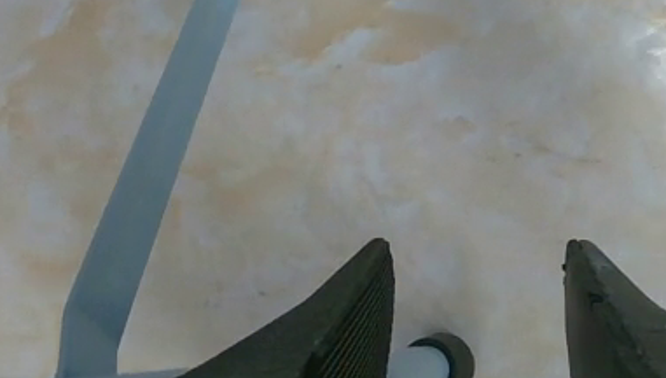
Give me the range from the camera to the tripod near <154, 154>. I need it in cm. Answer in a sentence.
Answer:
From the viewpoint of this photo, the tripod near <154, 154> is 25.5 cm away.
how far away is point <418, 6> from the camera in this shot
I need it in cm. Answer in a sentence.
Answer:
The range from the camera to point <418, 6> is 21.8 cm.
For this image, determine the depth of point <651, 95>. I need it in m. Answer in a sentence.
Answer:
The z-distance from the camera to point <651, 95> is 0.202 m.
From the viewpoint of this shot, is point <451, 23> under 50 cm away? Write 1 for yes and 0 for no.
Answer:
1
